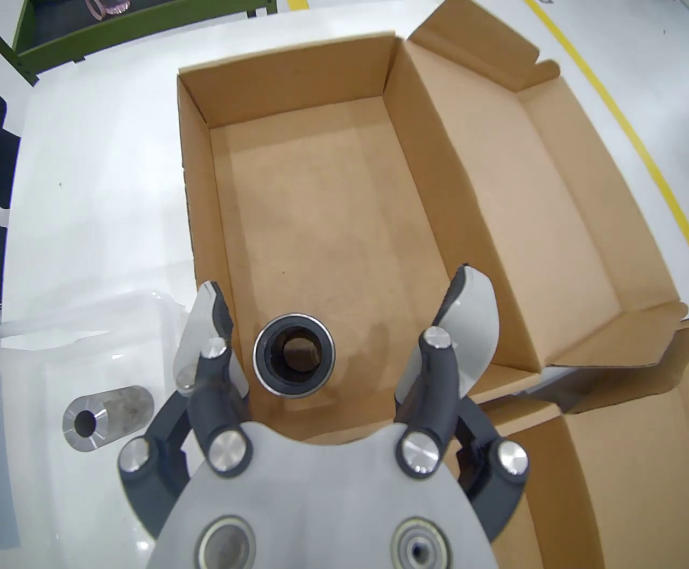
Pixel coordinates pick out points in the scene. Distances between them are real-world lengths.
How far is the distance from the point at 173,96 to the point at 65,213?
0.18 meters

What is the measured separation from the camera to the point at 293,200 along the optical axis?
0.26 metres

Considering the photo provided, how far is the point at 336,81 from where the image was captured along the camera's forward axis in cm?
25.9

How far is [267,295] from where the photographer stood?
23.3 centimetres

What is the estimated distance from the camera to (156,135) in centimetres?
28.1

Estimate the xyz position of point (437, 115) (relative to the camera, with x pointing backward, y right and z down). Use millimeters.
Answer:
(-205, 85, -130)

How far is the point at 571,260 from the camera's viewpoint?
22.3 centimetres

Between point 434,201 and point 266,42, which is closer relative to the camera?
point 434,201

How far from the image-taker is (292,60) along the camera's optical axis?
0.23 m

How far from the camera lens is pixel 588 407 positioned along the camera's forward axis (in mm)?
146

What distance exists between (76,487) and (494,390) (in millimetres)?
344

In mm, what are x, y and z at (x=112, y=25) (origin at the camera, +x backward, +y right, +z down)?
(-525, -515, -574)

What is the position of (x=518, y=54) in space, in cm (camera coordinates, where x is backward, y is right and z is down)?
(-26.1, 20.5, -24.4)

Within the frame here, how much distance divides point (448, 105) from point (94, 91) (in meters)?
0.42

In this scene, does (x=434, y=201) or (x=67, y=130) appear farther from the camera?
(x=67, y=130)

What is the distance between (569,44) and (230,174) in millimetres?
1913

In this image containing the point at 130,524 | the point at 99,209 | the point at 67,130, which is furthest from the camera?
the point at 67,130

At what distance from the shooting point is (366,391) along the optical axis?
21.3cm

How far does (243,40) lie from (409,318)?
0.40 metres

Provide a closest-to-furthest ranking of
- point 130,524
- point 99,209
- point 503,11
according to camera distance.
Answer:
point 130,524 → point 99,209 → point 503,11

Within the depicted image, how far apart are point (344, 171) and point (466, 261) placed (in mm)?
148

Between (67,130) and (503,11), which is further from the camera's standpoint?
(503,11)

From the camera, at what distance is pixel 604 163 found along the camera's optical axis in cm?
26.6
